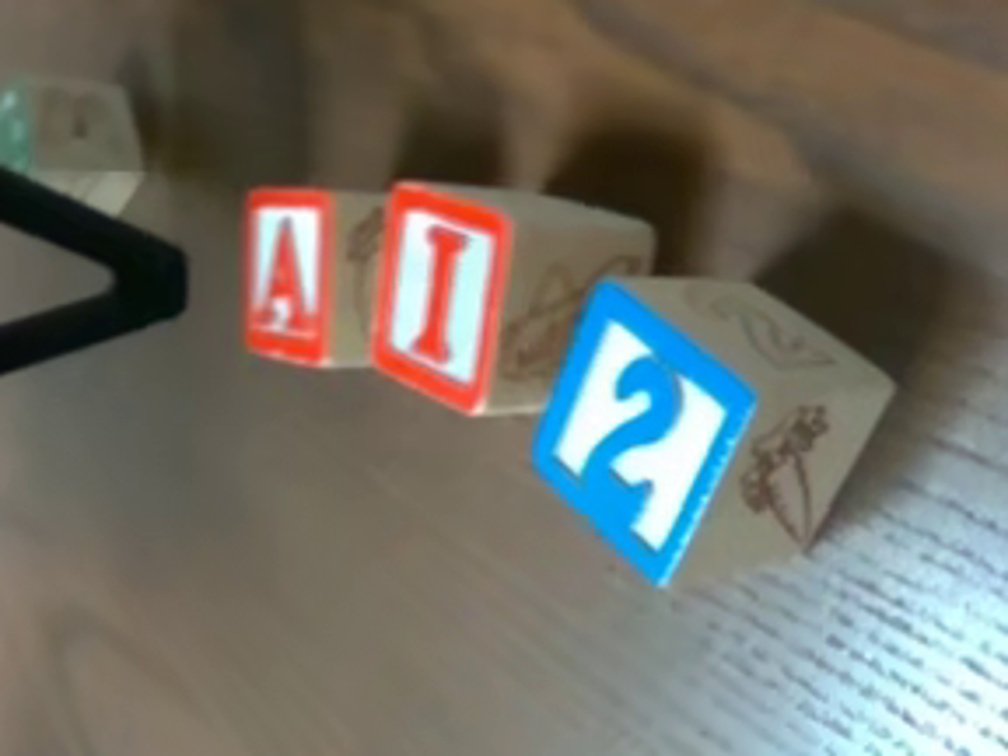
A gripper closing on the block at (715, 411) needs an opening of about 4.0 centimeters.
